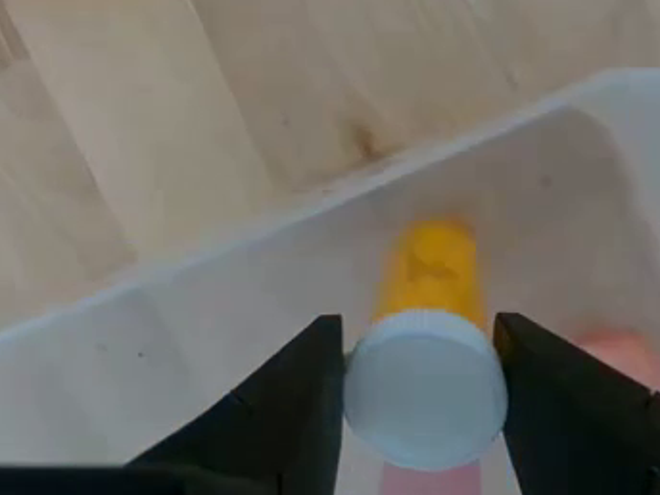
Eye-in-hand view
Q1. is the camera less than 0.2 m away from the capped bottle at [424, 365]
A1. yes

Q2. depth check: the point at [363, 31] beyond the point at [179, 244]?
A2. no

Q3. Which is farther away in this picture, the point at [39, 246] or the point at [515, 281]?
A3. the point at [39, 246]

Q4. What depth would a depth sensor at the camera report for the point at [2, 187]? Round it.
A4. 0.18 m

